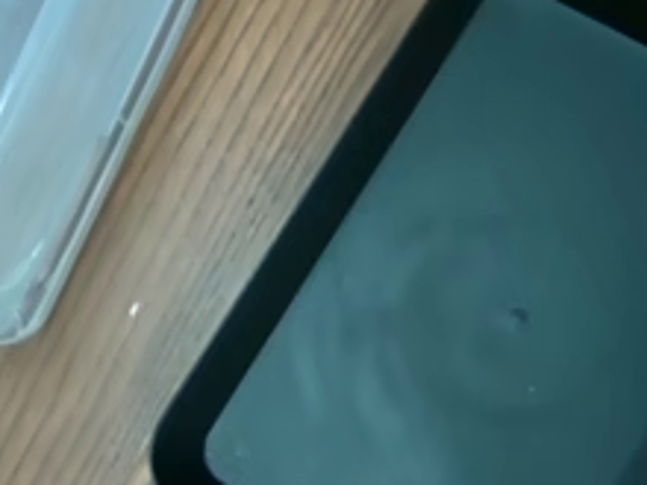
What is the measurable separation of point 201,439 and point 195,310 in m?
0.06

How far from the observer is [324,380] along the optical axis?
1.307 feet

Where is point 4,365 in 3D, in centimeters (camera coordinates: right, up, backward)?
(-14.5, -5.6, -42.6)

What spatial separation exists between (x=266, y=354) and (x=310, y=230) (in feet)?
0.18

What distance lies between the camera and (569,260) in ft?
1.28

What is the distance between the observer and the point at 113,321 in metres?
0.42

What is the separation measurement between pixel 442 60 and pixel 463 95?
1.8 cm

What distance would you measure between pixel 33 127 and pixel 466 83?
0.586ft

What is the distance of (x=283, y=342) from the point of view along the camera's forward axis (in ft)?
1.32

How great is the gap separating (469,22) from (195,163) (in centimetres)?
13.3

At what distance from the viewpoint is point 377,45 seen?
42.1 centimetres

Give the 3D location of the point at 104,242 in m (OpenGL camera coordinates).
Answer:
(-0.099, 0.000, -0.427)

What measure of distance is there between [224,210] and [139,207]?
40 mm

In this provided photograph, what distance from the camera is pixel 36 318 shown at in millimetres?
420

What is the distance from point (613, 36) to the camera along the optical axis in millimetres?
401

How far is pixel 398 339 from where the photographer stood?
1.299 feet

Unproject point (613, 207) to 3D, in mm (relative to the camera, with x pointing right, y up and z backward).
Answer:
(117, 14, -390)

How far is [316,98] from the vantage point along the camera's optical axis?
1.384 feet
